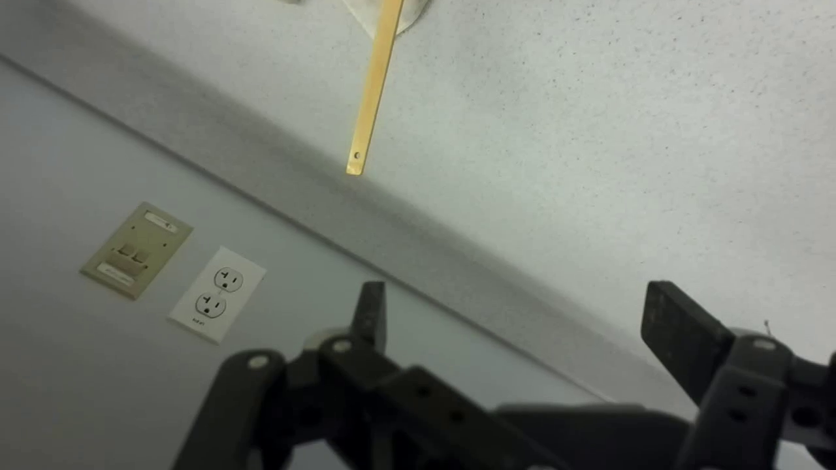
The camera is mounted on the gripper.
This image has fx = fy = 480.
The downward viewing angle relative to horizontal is 34 degrees.
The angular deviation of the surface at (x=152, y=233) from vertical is 1 degree.
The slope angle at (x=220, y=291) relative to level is 89 degrees.
